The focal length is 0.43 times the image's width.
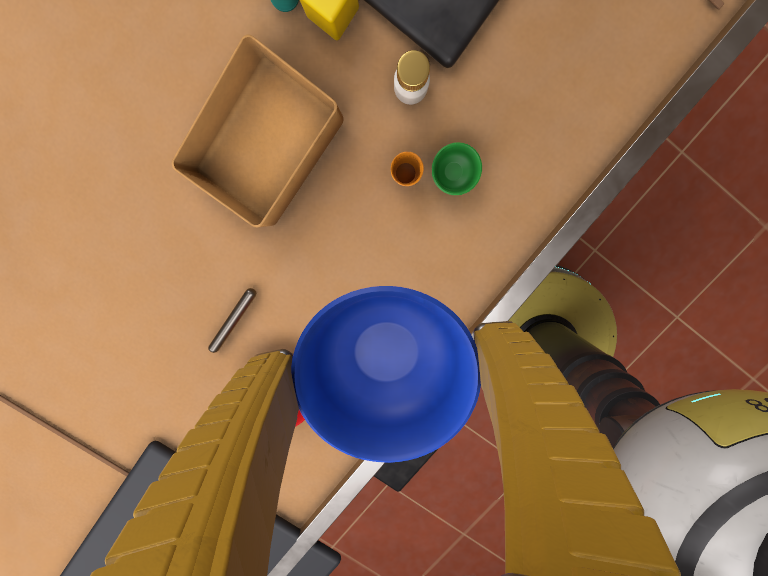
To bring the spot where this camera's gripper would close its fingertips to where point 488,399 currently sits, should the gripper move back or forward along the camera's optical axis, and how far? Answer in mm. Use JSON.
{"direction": "back", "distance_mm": 31}

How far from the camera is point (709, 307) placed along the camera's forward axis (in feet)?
4.273

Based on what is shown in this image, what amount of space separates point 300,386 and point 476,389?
0.080 m

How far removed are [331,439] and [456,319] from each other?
81mm

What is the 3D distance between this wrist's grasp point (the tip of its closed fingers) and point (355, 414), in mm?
38

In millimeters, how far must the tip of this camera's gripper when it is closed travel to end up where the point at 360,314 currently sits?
30

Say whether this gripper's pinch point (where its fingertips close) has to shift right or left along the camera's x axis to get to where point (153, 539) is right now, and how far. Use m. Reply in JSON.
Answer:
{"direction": "left", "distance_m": 0.045}

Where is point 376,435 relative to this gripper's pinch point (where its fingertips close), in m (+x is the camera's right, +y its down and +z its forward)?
(-0.004, 0.037, 0.011)

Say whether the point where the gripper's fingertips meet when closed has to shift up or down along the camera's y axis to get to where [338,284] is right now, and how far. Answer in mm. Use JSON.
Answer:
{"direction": "up", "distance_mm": 42}

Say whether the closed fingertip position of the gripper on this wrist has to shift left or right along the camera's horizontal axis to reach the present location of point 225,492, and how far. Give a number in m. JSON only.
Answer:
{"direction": "left", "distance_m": 0.037}

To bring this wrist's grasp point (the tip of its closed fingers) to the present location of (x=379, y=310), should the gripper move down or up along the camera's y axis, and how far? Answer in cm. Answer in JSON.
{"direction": "up", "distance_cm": 2.6}

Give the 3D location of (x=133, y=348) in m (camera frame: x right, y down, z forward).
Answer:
(-0.389, 0.094, 0.539)

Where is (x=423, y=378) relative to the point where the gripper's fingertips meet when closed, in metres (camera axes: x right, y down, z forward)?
(0.020, 0.011, 0.022)

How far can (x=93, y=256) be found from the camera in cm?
51.0

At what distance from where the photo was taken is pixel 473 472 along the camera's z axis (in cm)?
147.8

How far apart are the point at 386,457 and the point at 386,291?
3.18 inches

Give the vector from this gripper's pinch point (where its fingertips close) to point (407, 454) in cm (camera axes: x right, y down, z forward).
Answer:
(1.0, 4.2, 0.0)

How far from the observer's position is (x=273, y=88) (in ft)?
1.487

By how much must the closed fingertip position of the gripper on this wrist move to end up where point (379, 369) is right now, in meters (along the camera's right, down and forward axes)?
(-0.003, 0.007, 0.025)

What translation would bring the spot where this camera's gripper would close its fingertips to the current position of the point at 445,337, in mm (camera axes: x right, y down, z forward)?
(30, -12, 11)
